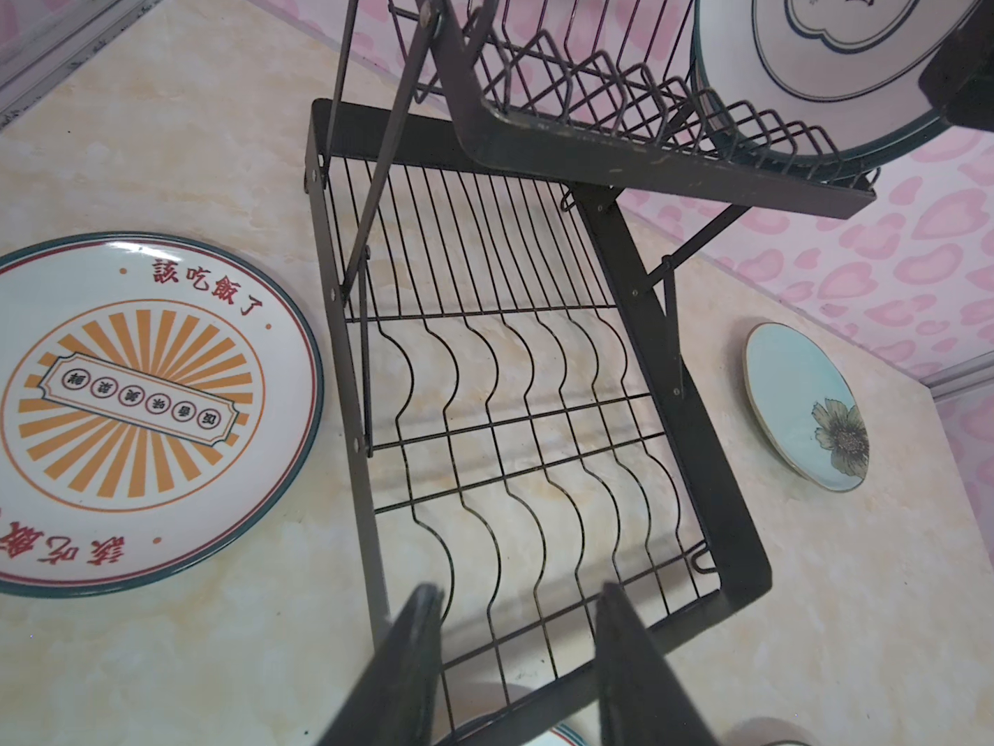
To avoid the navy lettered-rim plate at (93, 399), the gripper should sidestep right.
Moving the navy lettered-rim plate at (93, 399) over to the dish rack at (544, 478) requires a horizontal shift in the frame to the right.
